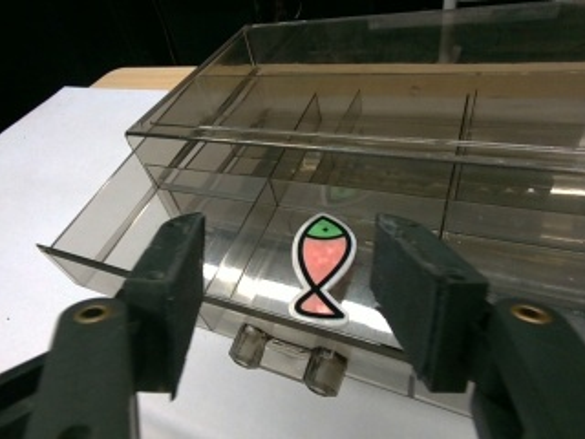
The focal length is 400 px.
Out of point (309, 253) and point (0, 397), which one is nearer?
point (0, 397)

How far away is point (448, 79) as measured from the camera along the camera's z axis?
0.782ft

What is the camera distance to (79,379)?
0.049 metres

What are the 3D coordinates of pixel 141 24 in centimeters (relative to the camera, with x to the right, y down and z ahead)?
(-48.2, -62.3, 122.4)

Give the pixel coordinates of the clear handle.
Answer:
(287, 357)

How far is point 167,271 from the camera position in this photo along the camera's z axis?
0.069 metres

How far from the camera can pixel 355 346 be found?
0.105 metres

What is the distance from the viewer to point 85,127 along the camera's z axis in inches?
17.47

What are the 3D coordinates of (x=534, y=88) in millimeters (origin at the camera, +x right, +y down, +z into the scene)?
(128, -69, 222)

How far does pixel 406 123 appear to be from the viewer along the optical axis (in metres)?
0.259

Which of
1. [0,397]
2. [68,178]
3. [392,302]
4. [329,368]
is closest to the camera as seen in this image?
[0,397]

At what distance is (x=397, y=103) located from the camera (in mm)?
258

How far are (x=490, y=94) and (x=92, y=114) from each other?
1.403ft

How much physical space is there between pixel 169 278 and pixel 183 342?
0.016 meters

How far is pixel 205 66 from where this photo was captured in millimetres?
234

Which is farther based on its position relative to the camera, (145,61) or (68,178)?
(145,61)

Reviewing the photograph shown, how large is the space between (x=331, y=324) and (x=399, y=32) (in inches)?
7.20

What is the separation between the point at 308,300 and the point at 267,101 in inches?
7.75
